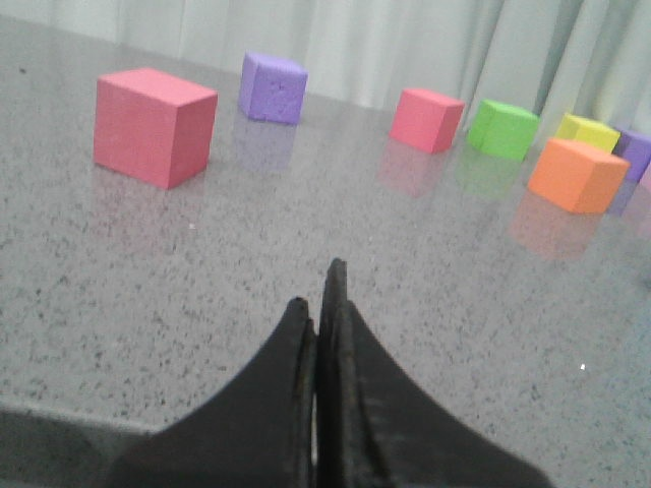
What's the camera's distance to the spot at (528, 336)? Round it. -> 29 cm.
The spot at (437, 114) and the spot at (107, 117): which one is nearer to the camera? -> The spot at (107, 117).
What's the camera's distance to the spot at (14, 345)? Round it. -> 20 cm.
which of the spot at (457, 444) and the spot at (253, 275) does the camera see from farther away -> The spot at (253, 275).
